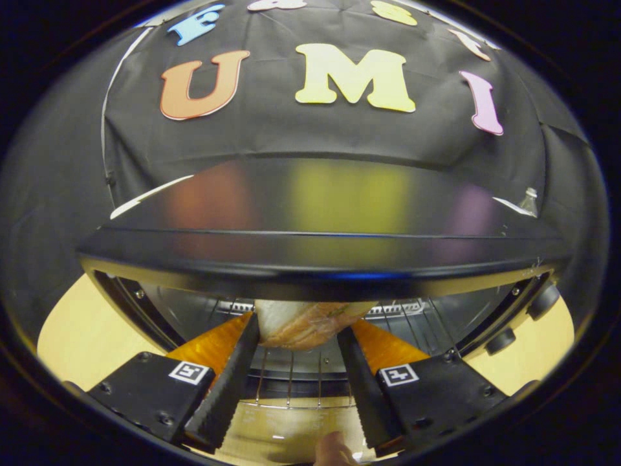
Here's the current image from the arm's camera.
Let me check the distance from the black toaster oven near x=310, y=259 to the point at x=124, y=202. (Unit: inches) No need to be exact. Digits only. 34
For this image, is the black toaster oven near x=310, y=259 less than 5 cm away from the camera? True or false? False
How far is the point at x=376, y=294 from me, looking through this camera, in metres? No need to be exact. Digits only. 0.06
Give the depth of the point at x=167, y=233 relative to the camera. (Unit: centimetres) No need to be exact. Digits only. 7
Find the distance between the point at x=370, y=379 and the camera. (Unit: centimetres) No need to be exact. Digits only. 6
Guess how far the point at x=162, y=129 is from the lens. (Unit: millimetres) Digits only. 467
